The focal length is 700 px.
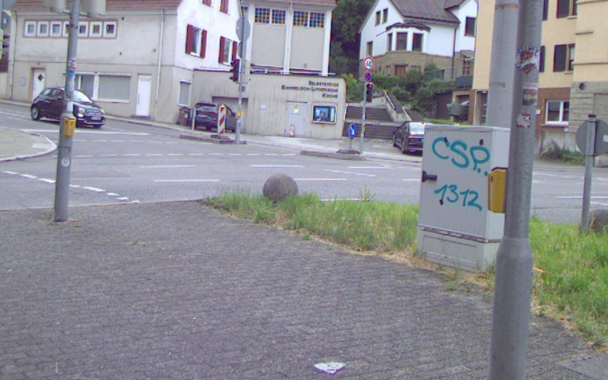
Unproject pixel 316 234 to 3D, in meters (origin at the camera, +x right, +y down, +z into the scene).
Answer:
(0.12, 0.46, 7.86)

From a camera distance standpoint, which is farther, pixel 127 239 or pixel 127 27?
pixel 127 27

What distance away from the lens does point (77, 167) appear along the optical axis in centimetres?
1293

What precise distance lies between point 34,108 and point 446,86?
36126mm

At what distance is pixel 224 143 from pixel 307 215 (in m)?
14.5

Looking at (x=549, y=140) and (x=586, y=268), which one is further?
(x=549, y=140)

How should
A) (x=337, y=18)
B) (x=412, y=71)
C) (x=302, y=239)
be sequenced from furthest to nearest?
1. (x=337, y=18)
2. (x=412, y=71)
3. (x=302, y=239)

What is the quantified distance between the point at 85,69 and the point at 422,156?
36.8 meters

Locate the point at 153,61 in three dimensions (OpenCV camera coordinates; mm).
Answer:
(-8485, -6954, 38495)

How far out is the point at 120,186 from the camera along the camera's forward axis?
10.8 m

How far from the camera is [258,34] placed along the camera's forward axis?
183 feet

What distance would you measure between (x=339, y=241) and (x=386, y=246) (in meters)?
0.48

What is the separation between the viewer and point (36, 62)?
136 feet

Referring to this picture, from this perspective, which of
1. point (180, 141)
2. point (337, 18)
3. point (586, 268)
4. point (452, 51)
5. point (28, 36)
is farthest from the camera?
point (337, 18)

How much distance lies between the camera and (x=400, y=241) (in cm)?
750

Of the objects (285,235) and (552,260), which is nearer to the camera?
(552,260)

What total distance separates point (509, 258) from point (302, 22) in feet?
169

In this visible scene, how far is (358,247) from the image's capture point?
739cm

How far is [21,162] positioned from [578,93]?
102ft

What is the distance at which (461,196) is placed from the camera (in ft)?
22.4

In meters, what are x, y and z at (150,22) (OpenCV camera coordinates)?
(-8.71, -9.08, 38.47)

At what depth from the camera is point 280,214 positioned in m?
8.77

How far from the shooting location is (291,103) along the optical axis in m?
39.8
